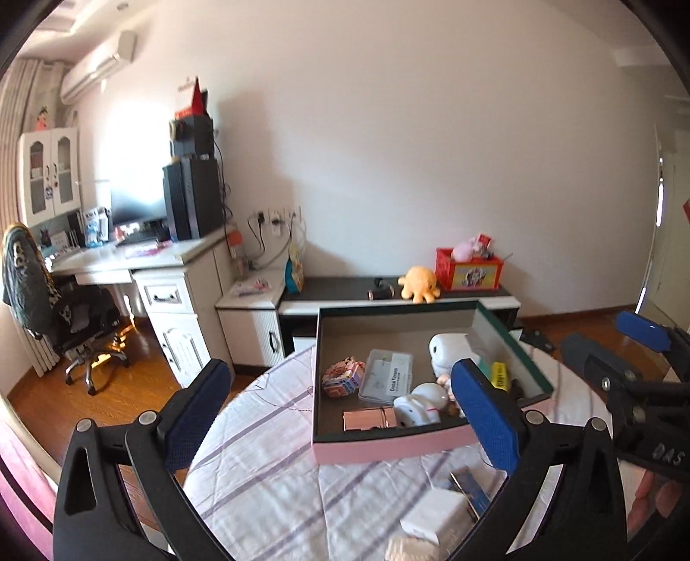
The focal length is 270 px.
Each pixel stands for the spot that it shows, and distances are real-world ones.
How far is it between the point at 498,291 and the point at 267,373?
1.29 metres

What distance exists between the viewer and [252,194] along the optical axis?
128.5 cm

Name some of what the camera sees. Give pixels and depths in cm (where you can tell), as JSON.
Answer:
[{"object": "striped white bed cover", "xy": [276, 466], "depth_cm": 22.2}, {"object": "shiny rose-gold tube", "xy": [369, 419], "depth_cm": 23.3}, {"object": "white square charger", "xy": [436, 518]}]

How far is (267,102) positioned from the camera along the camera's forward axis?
42.96 inches

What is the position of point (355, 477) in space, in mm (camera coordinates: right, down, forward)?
(16, 193, 213)

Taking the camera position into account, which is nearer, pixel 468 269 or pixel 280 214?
pixel 468 269

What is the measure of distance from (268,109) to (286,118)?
4.40 inches

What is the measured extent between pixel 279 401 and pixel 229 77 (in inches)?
60.69

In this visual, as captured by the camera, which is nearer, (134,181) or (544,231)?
(134,181)

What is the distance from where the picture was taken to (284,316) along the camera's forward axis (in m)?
1.13

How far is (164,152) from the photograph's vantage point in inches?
46.15

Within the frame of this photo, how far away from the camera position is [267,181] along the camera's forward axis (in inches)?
49.58

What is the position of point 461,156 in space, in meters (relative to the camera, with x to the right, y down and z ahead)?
(0.646, -0.673, 1.178)

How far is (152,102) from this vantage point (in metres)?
1.04

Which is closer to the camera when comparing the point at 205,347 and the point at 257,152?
the point at 205,347

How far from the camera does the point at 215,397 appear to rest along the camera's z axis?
89 mm

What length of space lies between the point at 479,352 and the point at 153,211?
154.9 cm

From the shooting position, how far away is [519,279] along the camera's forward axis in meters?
1.44
